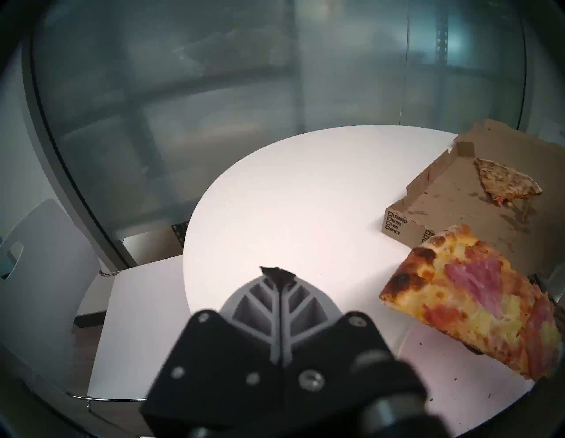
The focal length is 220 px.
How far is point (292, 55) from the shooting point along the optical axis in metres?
0.68

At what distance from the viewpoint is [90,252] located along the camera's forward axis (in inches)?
25.00

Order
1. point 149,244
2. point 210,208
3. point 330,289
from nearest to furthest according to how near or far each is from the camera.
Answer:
point 330,289
point 210,208
point 149,244

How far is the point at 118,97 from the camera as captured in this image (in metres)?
0.59

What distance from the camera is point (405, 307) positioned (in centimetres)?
14.5

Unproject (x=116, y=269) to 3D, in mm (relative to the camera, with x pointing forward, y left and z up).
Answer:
(870, 738, -233)

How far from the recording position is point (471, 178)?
0.42 meters

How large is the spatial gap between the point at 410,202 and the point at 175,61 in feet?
2.49

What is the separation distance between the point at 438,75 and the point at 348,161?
0.82 m

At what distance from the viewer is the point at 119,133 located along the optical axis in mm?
656

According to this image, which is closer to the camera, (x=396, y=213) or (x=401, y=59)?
(x=396, y=213)

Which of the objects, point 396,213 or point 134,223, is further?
point 134,223

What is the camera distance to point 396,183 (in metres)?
0.44

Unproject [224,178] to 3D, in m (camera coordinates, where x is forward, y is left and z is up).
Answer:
(0.529, 0.142, 0.098)

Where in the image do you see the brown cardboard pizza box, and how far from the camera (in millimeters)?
(452, 201), 366 millimeters

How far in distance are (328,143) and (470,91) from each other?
101.4 centimetres

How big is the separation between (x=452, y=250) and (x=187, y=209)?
91.1 cm

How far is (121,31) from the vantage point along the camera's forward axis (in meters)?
0.48
